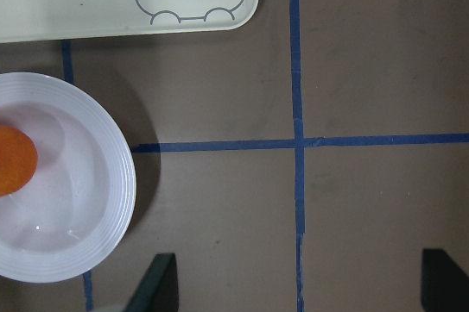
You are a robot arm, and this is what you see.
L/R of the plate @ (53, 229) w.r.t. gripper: left
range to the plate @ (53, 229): 0.43 m
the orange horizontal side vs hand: left
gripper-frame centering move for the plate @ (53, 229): left by 0.25 m and down by 0.09 m
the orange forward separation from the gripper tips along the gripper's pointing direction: 0.22 m
